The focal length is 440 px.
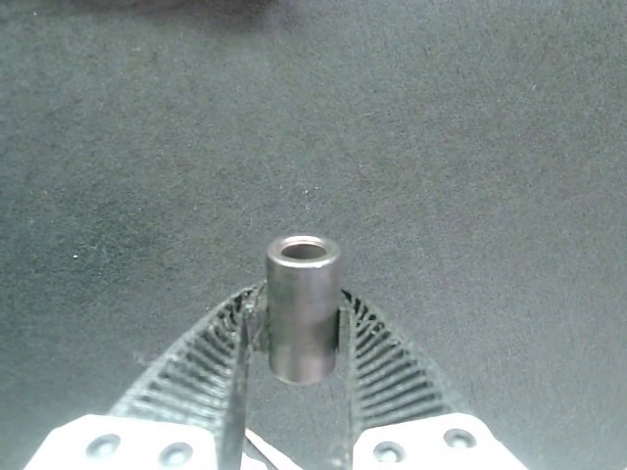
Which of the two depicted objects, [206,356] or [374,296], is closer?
[206,356]

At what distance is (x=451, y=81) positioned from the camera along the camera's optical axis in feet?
0.809

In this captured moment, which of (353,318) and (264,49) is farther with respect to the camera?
(264,49)

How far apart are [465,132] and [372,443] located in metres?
0.207

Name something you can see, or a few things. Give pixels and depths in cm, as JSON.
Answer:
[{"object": "upright sleeve", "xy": [305, 284], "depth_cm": 11.3}]

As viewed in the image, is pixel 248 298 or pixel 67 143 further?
pixel 67 143

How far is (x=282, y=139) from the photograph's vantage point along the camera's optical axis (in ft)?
0.741

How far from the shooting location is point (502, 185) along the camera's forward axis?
0.815 feet

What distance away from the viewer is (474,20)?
9.94 inches

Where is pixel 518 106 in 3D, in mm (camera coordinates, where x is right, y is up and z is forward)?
(119, 70, 254)

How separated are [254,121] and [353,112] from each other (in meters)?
0.053

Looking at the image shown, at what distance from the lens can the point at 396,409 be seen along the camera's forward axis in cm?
8.6

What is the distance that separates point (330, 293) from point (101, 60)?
0.171 metres

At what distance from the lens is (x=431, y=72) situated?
0.245 metres

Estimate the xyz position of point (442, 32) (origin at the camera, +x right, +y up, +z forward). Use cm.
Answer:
(7.4, 10.9, 24.8)

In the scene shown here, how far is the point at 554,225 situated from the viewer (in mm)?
253

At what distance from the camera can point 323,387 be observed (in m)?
0.222

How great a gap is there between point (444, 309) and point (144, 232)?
6.21 inches
